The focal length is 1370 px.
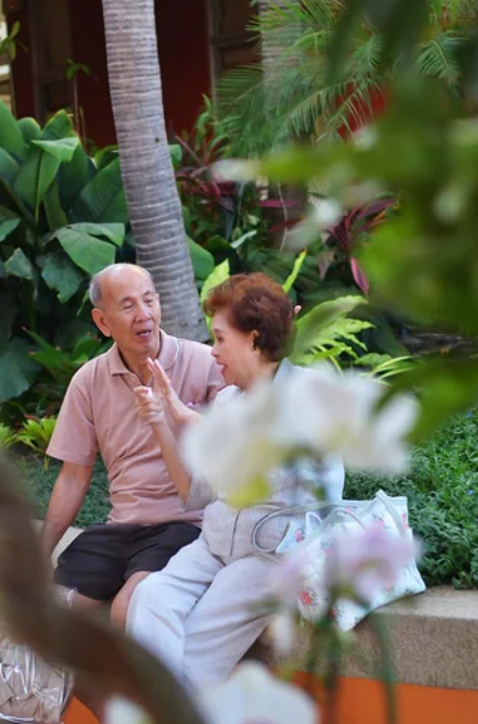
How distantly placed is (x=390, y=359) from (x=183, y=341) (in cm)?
218

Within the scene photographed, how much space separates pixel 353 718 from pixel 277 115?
4212mm

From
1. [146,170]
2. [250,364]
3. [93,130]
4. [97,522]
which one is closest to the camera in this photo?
[250,364]

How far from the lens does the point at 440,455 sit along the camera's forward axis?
17.3ft

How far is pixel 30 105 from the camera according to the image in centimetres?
1526

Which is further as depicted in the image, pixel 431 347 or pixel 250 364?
pixel 431 347

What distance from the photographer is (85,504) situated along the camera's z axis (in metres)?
5.64

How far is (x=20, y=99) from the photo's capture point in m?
15.4

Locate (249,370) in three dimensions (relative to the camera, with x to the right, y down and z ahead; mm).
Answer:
(28, 22, 3735)

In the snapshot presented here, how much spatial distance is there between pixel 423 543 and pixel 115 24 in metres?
3.98

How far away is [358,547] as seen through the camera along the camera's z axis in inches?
30.6

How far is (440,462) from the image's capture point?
507 centimetres

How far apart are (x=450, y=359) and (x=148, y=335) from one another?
143 inches

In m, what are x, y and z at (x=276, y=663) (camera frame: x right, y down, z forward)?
(0.10, 0.80, 3.65)

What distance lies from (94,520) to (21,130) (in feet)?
10.4

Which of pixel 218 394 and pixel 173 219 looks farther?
pixel 173 219

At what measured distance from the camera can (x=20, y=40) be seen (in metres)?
15.3

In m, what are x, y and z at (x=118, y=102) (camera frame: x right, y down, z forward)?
(-0.62, -1.35, 7.05)

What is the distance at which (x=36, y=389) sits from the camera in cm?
719

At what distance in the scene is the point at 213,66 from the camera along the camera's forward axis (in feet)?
42.3

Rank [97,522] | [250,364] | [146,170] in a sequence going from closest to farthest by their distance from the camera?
[250,364]
[97,522]
[146,170]

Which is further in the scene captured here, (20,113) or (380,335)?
(20,113)

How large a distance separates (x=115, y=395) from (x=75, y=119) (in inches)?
407
